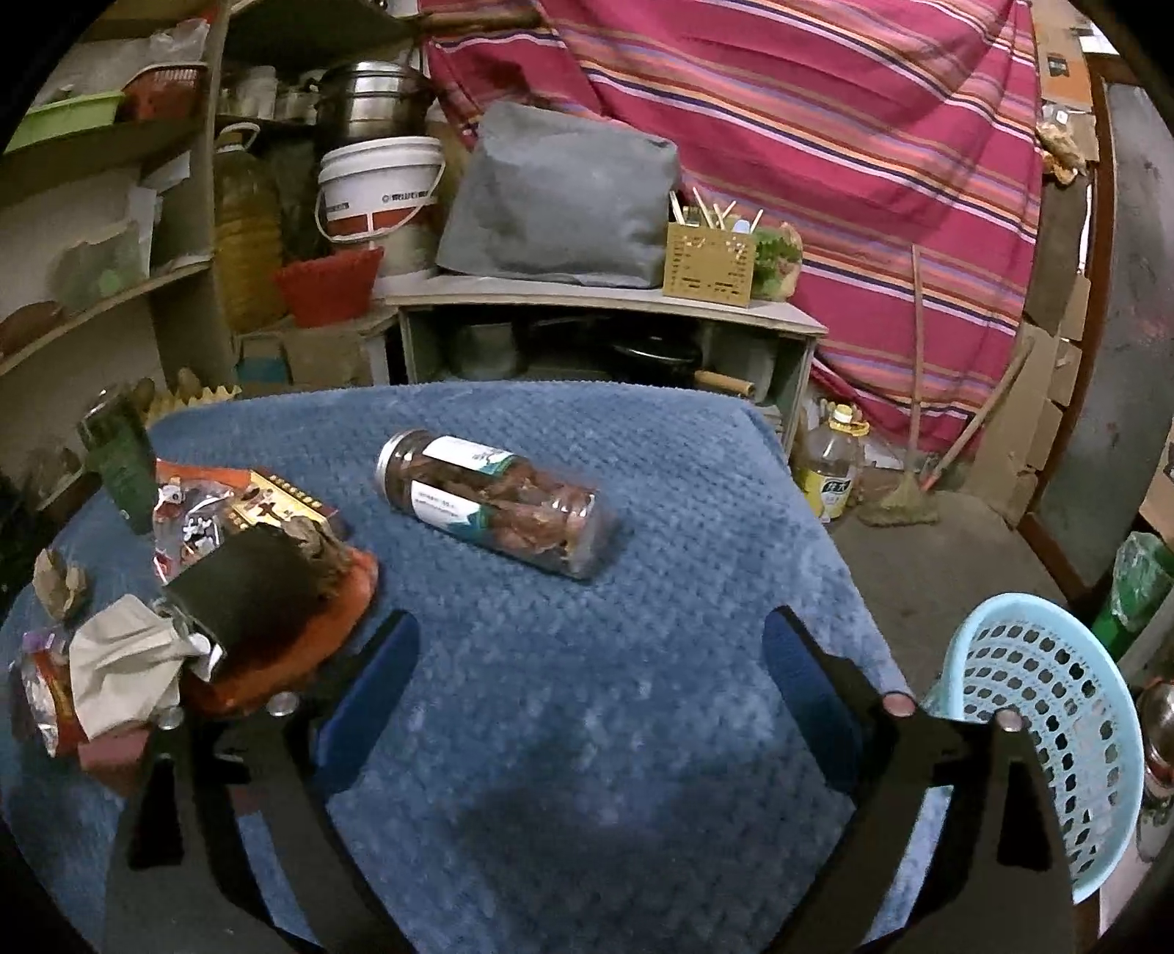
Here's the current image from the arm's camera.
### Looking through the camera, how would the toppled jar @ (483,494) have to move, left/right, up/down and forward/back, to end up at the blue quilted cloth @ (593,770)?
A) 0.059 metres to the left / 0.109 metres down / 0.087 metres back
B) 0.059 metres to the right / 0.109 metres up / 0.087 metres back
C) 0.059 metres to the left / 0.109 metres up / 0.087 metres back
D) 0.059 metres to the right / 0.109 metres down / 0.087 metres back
D)

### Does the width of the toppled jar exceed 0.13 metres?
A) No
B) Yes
A)

